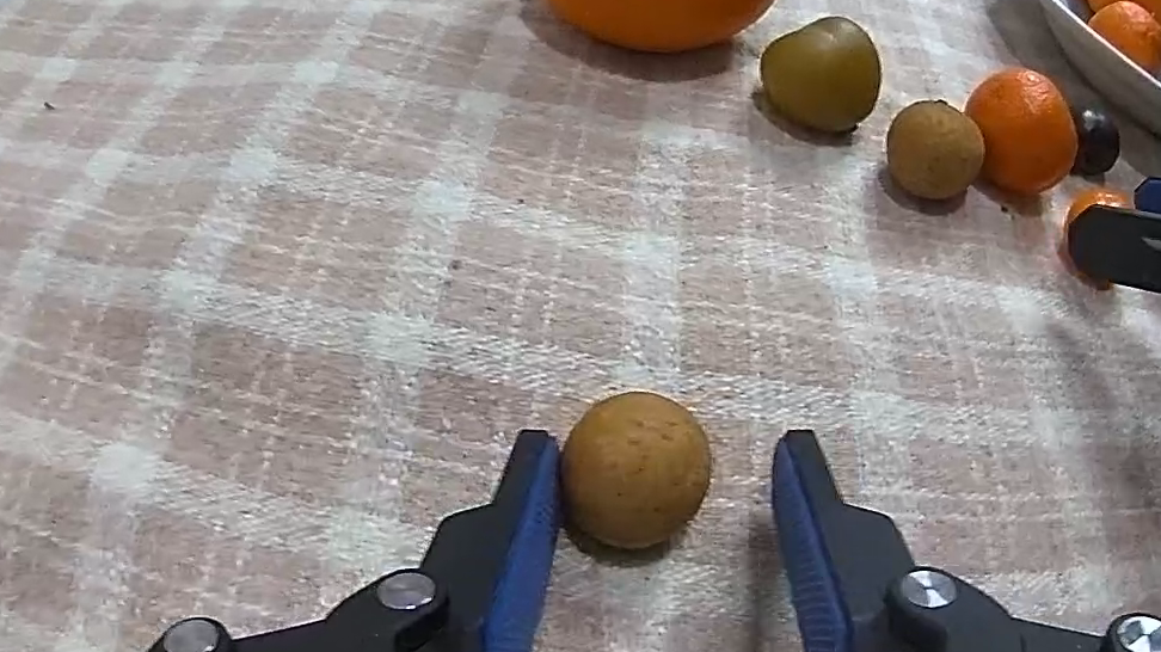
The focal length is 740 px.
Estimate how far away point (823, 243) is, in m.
0.176
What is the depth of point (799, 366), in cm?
14.9
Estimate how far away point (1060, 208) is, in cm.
20.6
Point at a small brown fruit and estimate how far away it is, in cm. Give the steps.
Pixel: (638, 469)
Endpoints: (561, 471), (712, 471)
Size in pixels = 712 - 561 = 151 px
Actual size ≈ 2.4 cm
Distance from the camera = focal length × actual size / size in pixels = 740 × 2.4 / 151 = 11.8 cm
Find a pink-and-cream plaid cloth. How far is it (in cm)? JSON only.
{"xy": [206, 234], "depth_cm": 13.9}
